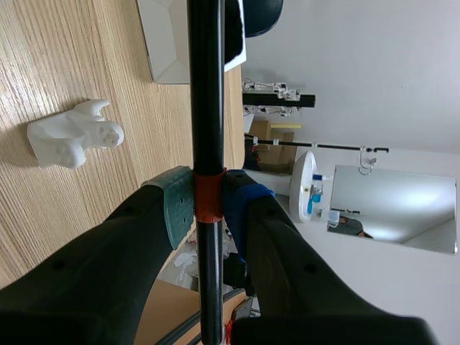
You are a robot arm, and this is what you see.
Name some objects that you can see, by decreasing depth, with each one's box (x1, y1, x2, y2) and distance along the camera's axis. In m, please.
1. mirror: [328, 166, 456, 253], 2.214 m
2. white sink: [289, 152, 317, 223], 2.170 m
3. black chair: [243, 0, 283, 38], 0.641 m
4. white box: [138, 0, 247, 84], 0.330 m
5. white plastic part: [27, 100, 124, 169], 0.216 m

